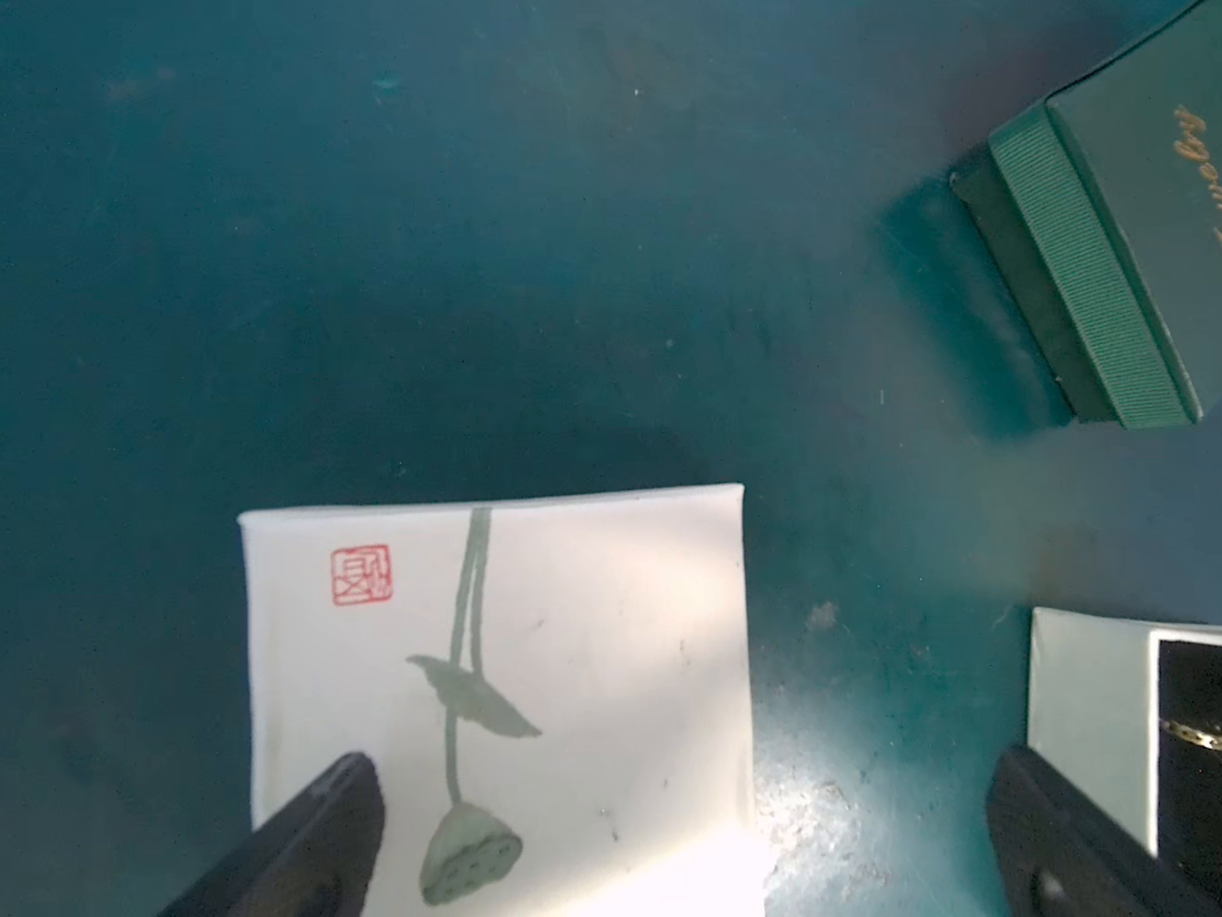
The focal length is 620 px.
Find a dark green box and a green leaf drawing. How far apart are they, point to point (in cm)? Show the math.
Dark green box: pixel (1144, 195), depth: about 14.9 cm
Green leaf drawing: pixel (471, 697), depth: about 10.3 cm
Difference in the image plane: about 17.4 cm
Depth difference = 14.9 - 10.3 = 4.6 cm
Straight-line distance = sqrt(difference in the image plane^2 + depth difference^2) = sqrt(17.4^2 + 4.6^2) = 18.0 cm
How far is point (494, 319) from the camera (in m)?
0.132
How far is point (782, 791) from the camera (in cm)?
14.4
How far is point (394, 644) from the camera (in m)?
0.100
